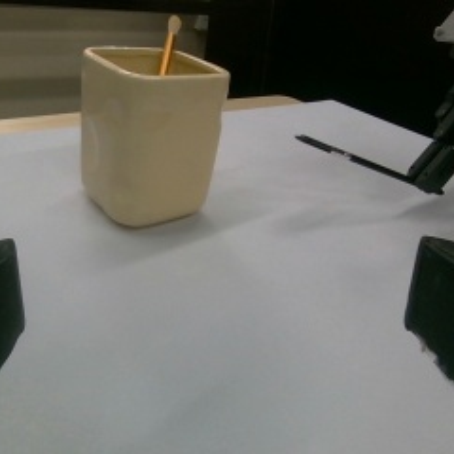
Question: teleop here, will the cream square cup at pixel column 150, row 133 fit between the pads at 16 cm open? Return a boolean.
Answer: True

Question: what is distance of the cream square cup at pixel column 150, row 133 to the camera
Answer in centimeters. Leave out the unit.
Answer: 25.1

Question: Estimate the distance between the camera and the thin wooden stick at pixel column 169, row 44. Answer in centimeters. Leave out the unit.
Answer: 30.6

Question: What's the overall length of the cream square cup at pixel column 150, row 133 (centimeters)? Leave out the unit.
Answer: 13.6

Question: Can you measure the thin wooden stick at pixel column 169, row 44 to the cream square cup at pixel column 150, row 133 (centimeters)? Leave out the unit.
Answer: 9.7

